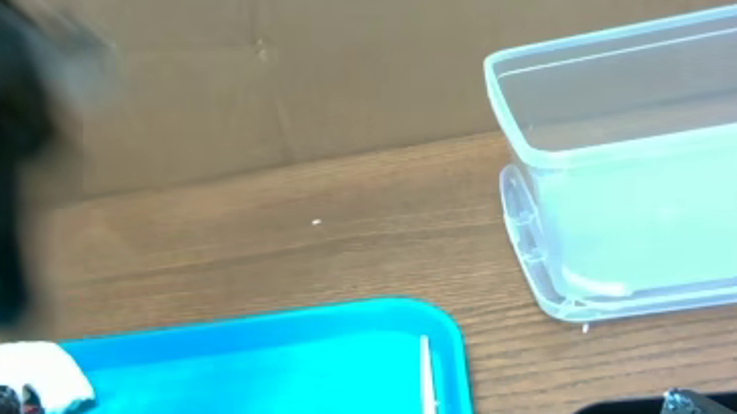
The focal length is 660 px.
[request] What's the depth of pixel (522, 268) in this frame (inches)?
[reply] ~17.1 inches.
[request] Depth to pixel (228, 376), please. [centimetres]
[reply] ~39.4 centimetres.
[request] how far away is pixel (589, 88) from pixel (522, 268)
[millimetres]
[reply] ~145 millimetres.
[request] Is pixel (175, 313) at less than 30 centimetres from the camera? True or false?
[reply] False.
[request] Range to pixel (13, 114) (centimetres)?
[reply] ~20.6 centimetres.
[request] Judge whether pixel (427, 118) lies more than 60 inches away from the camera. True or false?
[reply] False.
